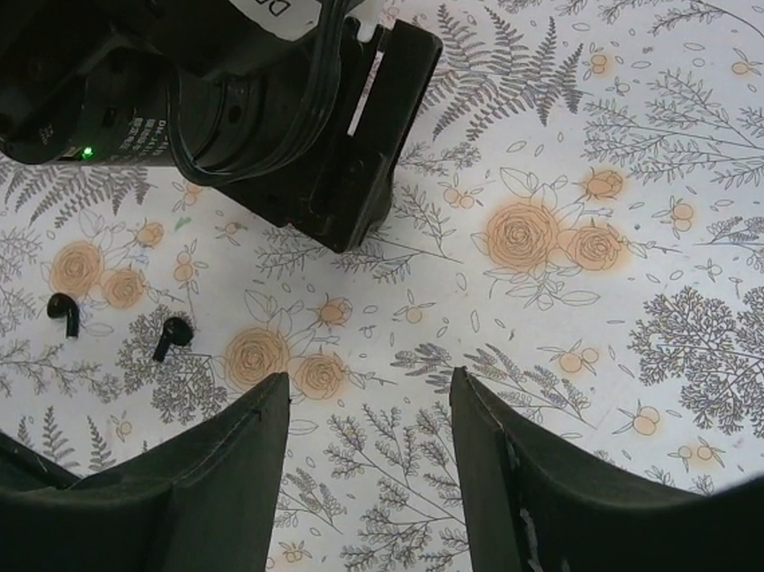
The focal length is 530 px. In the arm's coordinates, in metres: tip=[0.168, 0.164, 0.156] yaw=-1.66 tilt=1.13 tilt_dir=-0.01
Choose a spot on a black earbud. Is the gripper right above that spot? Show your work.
Black earbud: pixel (62, 306)
Going straight down, the gripper lands at: (422, 419)
Error right in the picture ≈ -0.228 m
Error up in the picture ≈ 0.074 m
Picture right, in the arm's axes = (cos(yaw), sin(yaw)) = (cos(-1.66), sin(-1.66)) = (-0.089, -0.996)
Picture up, in the arm's axes = (-sin(yaw), cos(yaw)) = (0.996, -0.089)
Move = error right × picture right + error up × picture up = -0.228 × (-0.089, -0.996) + 0.074 × (0.996, -0.089) = (0.094, 0.221) m
Target = tip + move = (0.168, 0.164) + (0.094, 0.221) = (0.262, 0.385) m
Length of the move = √(0.094² + 0.221²) = 0.240 m
Lined up (within 0.02 m)? 0.240 ≥ 0.02, so no
